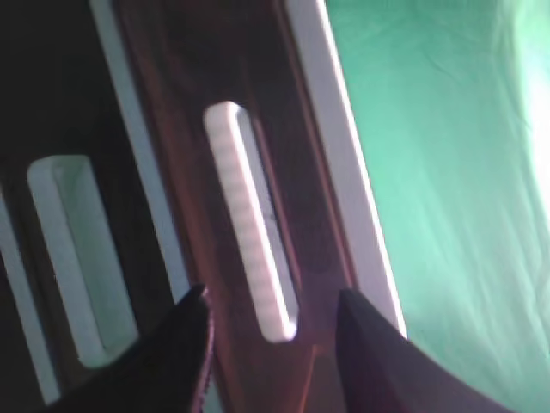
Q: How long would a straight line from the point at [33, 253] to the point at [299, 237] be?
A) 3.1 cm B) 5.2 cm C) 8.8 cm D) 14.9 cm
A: D)
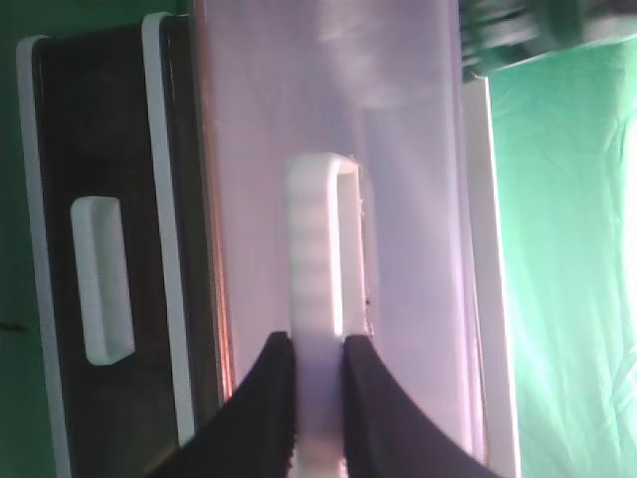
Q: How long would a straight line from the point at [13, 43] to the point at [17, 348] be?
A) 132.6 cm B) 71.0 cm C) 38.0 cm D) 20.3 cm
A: D)
